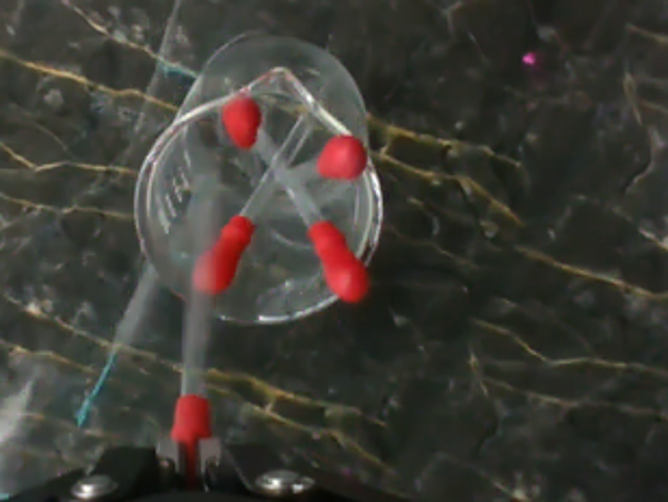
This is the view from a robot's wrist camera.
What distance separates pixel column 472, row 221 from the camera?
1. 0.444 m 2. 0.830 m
1
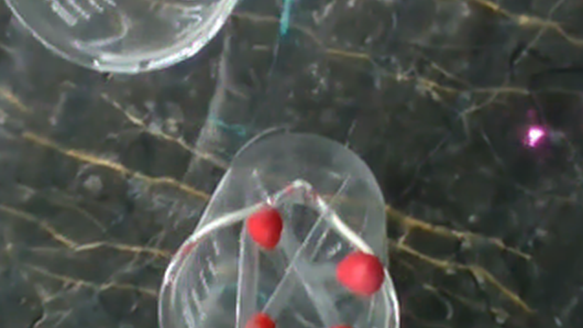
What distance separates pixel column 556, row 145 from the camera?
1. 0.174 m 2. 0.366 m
2
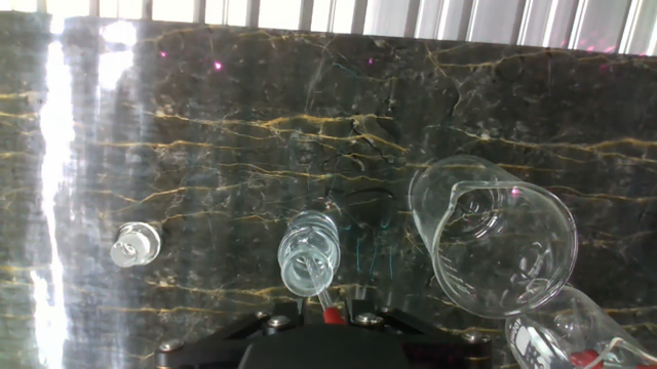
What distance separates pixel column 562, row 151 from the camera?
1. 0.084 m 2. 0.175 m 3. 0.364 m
3
